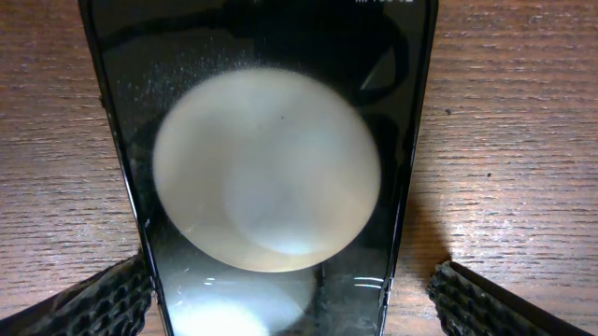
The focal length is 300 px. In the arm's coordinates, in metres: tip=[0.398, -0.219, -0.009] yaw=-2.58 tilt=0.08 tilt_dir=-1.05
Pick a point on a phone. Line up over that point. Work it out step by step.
Phone: at (353, 43)
Where the gripper would land: (296, 275)
Error right in the picture ~ 0.013 m
Error up in the picture ~ 0.067 m
Picture right, in the arm's axes = (cos(yaw), sin(yaw)) = (cos(-2.58), sin(-2.58)) = (-0.846, -0.533)
Picture up, in the arm's axes = (-sin(yaw), cos(yaw)) = (0.533, -0.846)
Move = error right * picture right + error up * picture up = 0.013 * (-0.846, -0.533) + 0.067 * (0.533, -0.846) = (0.025, -0.064) m
New position = tip + move = (0.398, -0.219) + (0.025, -0.064) = (0.423, -0.283) m
Distance to move = sqrt(0.025**2 + (-0.064)**2) = 0.069 m
Lined up before moving (within 0.02 m)? 0.069 >= 0.02, so no
